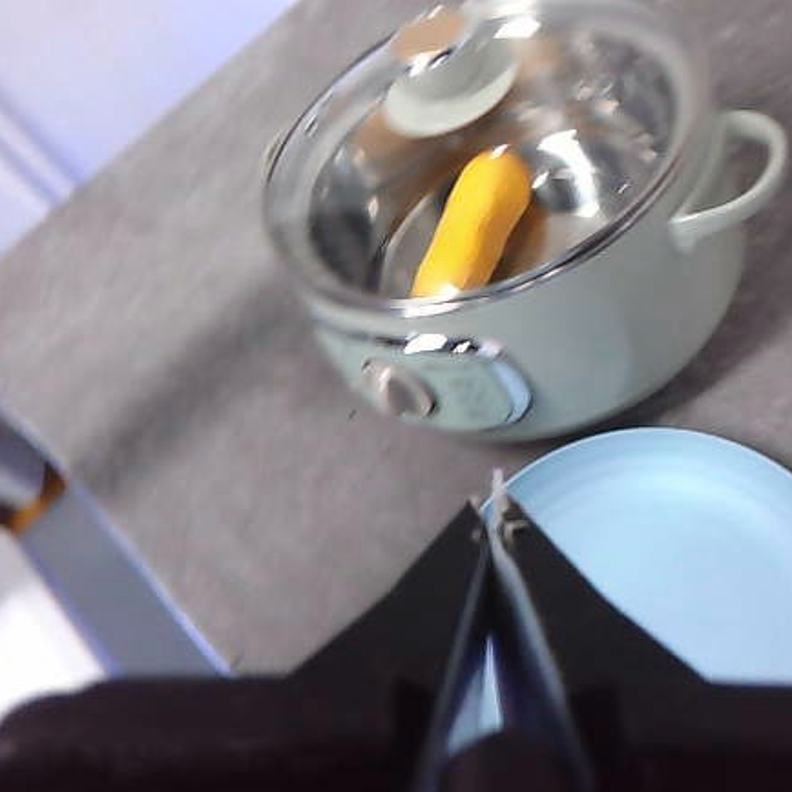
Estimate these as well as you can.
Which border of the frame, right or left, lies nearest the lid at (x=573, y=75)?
right
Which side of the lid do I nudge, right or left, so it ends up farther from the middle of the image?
left
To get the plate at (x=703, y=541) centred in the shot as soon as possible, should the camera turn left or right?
right
